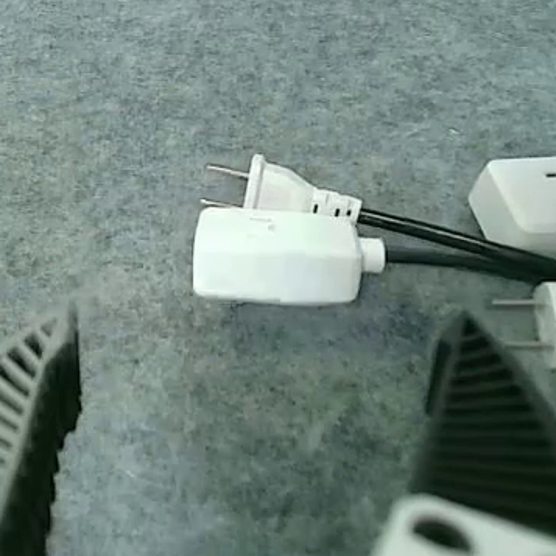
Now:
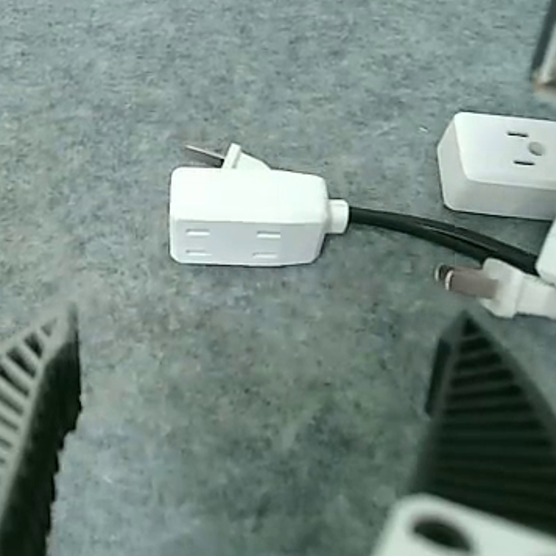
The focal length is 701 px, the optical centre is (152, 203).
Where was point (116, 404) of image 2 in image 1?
[140, 398]
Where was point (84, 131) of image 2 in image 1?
[111, 125]
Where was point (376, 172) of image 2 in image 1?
[405, 173]
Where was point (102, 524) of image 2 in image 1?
[124, 518]
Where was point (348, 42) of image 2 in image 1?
[378, 42]
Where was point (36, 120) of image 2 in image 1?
[63, 113]
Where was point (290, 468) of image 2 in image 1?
[315, 468]
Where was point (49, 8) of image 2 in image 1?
[77, 1]
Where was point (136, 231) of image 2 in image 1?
[162, 226]
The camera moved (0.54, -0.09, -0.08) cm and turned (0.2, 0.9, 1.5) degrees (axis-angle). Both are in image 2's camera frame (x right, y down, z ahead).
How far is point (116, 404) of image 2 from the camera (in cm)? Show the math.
Match in image 1: (140, 398)
Lens distortion: small
Without the rotation = (140, 398) rotated by (-0.2, -0.9, -1.5) degrees = (134, 401)
Shift in x = 134 - 116 = 18 px
Pixels from centre = 134 - 152 = -18 px
Depth = (focal length · move right - pixels from centre · move ahead) / shift = (701 · 0.54 - (-18) · (-0.08)) / 18 = (378.54 - 1.44) / 18 = 377.1 / 18 = 21.0 cm
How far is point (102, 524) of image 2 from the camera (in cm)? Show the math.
Match in image 1: (124, 518)
Lens distortion: small
Without the rotation = (124, 518) rotated by (-0.2, -0.9, -1.5) degrees = (121, 522)
Shift in x = 121 - 102 = 19 px
Pixels from centre = 121 - 152 = -31 px
Depth = (focal length · move right - pixels from centre · move ahead) / shift = (701 · 0.54 - (-31) · (-0.08)) / 19 = (378.54 - 2.48) / 19 = 376.06 / 19 = 19.8 cm
